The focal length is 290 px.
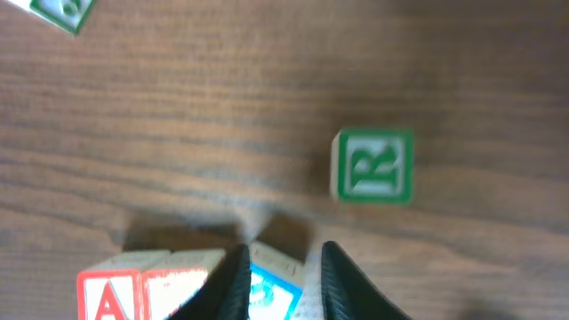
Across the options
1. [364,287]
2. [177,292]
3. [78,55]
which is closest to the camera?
[364,287]

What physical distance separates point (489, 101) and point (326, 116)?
3.20 inches

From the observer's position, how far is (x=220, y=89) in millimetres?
156

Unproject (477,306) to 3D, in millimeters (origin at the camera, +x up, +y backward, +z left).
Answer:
(-72, -140, -96)

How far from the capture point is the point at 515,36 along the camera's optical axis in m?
0.143

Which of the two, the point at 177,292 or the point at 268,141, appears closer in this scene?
the point at 177,292

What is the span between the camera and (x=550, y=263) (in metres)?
0.138

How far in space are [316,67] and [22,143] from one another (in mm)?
172

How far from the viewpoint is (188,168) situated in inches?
6.12

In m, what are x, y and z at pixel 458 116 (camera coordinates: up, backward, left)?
(0.021, -0.144, -0.089)

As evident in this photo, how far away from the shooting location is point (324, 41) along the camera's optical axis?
15.2 cm

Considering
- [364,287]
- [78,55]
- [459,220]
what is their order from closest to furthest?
[364,287] → [459,220] → [78,55]

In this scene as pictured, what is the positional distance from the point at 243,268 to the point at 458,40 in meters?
0.150

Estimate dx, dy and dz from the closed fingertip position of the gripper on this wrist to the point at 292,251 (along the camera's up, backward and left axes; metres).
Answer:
(-0.013, -0.054, -0.006)

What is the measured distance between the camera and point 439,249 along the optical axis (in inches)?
5.63

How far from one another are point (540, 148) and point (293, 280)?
13.6cm

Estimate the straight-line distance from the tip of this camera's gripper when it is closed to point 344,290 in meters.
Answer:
0.033

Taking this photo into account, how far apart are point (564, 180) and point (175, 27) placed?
0.703ft

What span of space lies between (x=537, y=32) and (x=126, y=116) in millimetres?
218

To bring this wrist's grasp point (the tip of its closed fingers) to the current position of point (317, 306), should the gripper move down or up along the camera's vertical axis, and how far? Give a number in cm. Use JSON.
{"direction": "down", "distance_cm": 4.1}

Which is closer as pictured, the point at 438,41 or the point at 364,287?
the point at 364,287

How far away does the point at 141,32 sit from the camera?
0.528 feet

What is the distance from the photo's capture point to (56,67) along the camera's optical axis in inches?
6.48

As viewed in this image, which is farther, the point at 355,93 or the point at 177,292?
the point at 355,93

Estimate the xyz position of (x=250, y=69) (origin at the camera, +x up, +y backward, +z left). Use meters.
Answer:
(0.048, -0.155, 0.017)

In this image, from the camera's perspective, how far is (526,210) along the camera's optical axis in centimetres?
14.0

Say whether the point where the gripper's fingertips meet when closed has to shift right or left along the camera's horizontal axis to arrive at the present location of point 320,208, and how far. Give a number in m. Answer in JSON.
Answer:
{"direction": "right", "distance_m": 0.020}
